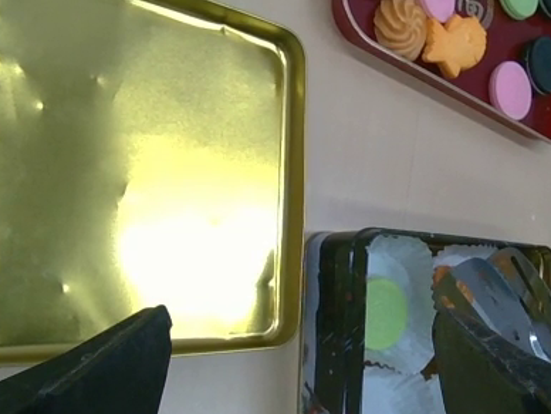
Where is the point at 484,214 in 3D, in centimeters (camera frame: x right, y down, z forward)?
(15.6, 0.5, 40.4)

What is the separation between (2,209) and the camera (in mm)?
245

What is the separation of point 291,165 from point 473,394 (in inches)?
8.70

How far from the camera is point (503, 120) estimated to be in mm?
402

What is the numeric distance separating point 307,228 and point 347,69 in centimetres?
10.3

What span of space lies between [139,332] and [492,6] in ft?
1.292

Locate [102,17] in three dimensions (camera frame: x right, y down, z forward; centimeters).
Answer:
(-8.0, -8.7, 27.4)

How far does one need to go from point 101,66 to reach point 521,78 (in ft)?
1.014

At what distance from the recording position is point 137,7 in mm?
283

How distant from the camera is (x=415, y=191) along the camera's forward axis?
369mm

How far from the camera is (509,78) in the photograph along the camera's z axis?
41.3 centimetres

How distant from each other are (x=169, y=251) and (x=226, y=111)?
0.262 ft

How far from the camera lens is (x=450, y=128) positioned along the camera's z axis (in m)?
0.391

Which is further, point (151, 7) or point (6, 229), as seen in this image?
point (151, 7)

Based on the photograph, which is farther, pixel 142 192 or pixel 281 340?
pixel 281 340

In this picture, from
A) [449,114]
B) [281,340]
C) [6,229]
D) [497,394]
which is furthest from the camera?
[449,114]

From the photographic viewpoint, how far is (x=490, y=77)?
413mm

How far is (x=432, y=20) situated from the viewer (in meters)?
0.364

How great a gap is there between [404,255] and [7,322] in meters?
0.213

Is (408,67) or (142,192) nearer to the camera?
(142,192)

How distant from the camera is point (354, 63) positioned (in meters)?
0.350

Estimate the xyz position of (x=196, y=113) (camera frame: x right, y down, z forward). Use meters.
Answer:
(-0.040, -0.047, 0.294)

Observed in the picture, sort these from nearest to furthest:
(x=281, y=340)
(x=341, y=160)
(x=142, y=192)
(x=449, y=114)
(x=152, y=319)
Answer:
1. (x=152, y=319)
2. (x=142, y=192)
3. (x=281, y=340)
4. (x=341, y=160)
5. (x=449, y=114)
